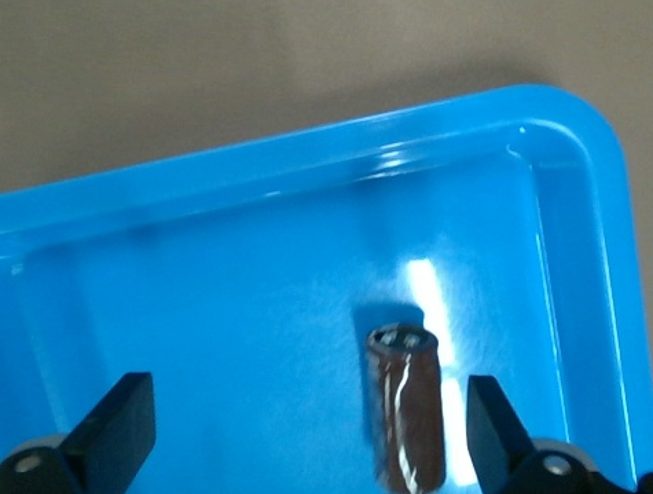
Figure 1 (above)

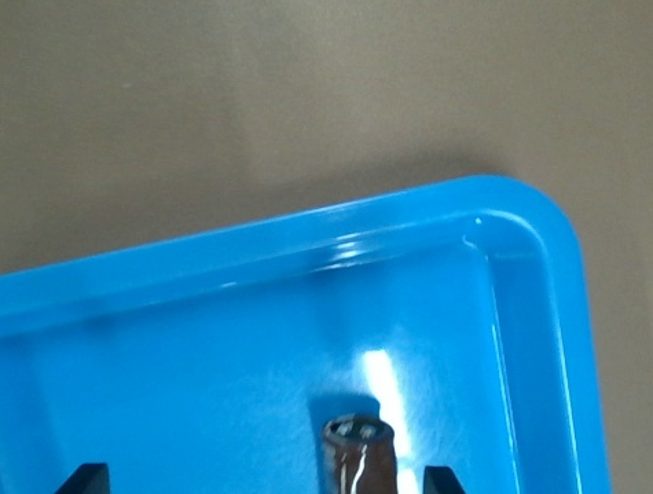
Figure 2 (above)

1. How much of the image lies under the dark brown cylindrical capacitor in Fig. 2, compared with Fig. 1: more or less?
Less
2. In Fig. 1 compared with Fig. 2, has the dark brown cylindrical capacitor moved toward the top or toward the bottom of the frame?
Toward the top
